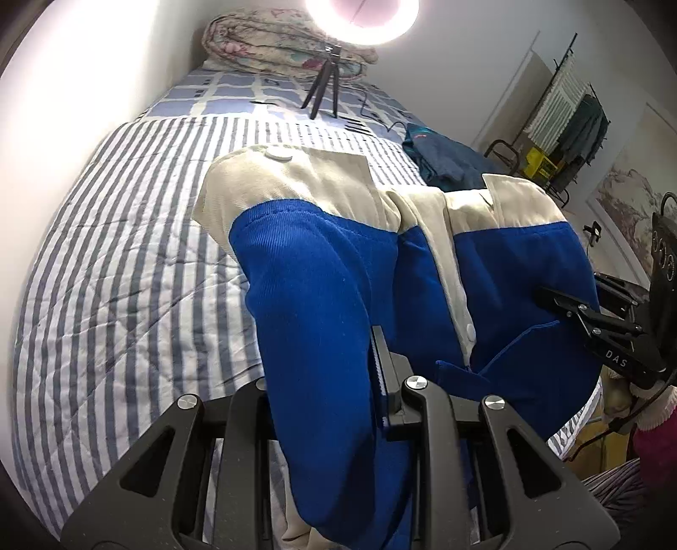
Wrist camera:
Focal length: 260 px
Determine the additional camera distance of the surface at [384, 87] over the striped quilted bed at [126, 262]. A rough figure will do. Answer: roughly 1.27 meters
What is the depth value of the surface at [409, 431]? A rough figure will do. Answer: roughly 0.06 meters
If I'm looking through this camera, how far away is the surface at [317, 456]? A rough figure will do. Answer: roughly 0.06 meters
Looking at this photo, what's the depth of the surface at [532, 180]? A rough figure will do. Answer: roughly 1.85 meters
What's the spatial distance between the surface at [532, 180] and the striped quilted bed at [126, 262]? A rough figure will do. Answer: roughly 2.74 meters
